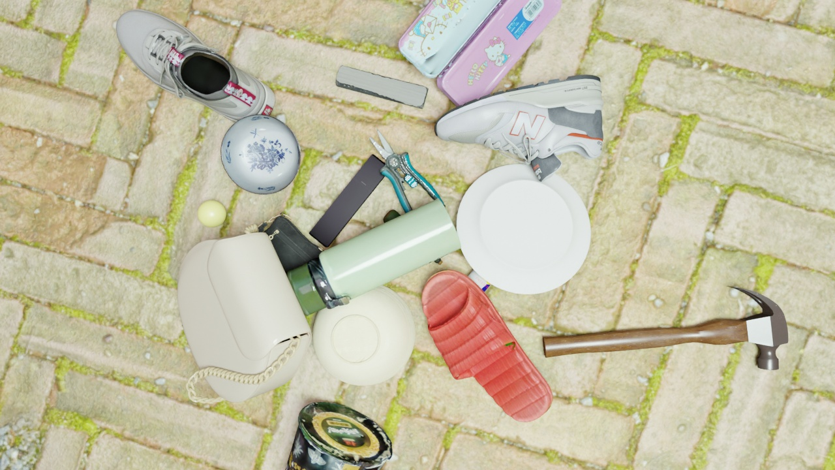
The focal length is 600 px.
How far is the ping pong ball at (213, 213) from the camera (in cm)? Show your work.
Edge pixels: (196, 213), (227, 213)
True size across the line of sight ≈ 4.4 cm
Apparent size = 227 - 196 = 31 px
Depth = focal length * true size / apparent size = 600 * 4.4 / 31 = 85.2 cm
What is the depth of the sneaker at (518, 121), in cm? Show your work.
Edge pixels: (435, 134), (602, 92)
True size across the line of sight ≈ 23.6 cm
Apparent size = sqrt((602 - 435)^2 + (134 - 92)^2) = 172 px
Depth = focal length * true size / apparent size = 600 * 23.6 / 172 = 82.3 cm
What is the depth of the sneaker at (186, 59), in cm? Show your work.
Edge pixels: (126, 12), (269, 115)
True size across the line of sight ≈ 24.9 cm
Apparent size = sqrt((269 - 126)^2 + (115 - 12)^2) = 176 px
Depth = focal length * true size / apparent size = 600 * 24.9 / 176 = 84.9 cm
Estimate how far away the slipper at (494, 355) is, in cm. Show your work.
Edge pixels: (430, 278), (529, 422)
True size across the line of sight ≈ 23.8 cm
Apparent size = sqrt((529 - 430)^2 + (422 - 278)^2) = 175 px
Depth = focal length * true size / apparent size = 600 * 23.8 / 175 = 81.6 cm
